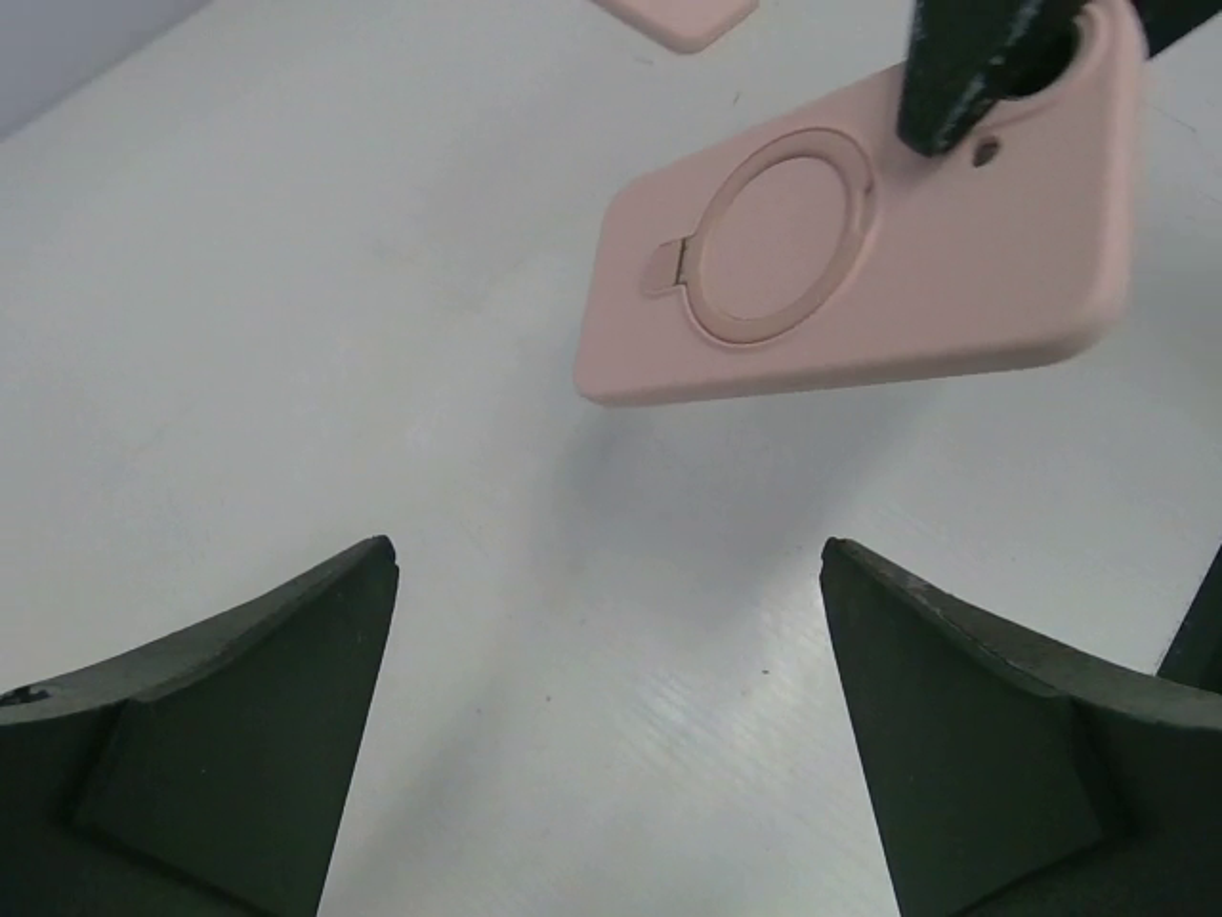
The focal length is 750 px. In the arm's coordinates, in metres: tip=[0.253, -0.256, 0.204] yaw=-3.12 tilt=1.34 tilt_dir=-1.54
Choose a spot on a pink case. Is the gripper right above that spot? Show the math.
Pink case: at (799, 256)
Spot straight below the gripper: (625, 704)
Error right in the image ≈ 0.045 m
Error up in the image ≈ 0.073 m
Image right, in the arm's axes = (cos(yaw), sin(yaw)) = (cos(-3.12), sin(-3.12)) = (-1.000, -0.022)
Image up, in the arm's axes = (-sin(yaw), cos(yaw)) = (0.022, -1.000)
Move = error right * image right + error up * image up = 0.045 * (-1.000, -0.022) + 0.073 * (0.022, -1.000) = (-0.043, -0.074) m
New position = tip + move = (0.253, -0.256) + (-0.043, -0.074) = (0.210, -0.330) m
Length of the move = sqrt((-0.043)^2 + (-0.074)^2) = 0.086 m
Lined up (within 0.02 m)? 0.086 >= 0.02, so no
